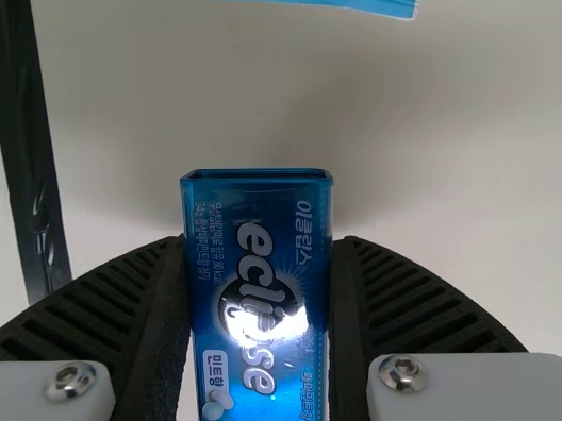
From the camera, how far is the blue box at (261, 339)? around 11.0 cm
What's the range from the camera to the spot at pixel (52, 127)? around 15.0 cm
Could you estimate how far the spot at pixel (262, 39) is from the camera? around 14.5 cm
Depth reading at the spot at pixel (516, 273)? around 16.3 cm
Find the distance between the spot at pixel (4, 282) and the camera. around 16.2 cm
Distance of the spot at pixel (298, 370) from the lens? around 11.1 cm
